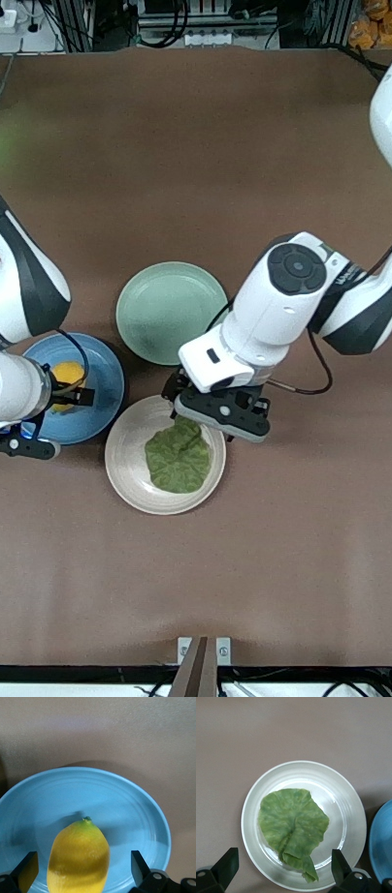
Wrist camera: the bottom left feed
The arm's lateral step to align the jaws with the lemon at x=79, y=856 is 0.4 cm left.
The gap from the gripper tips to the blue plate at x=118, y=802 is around 6.3 cm.
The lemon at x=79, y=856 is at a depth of 13.7 cm.
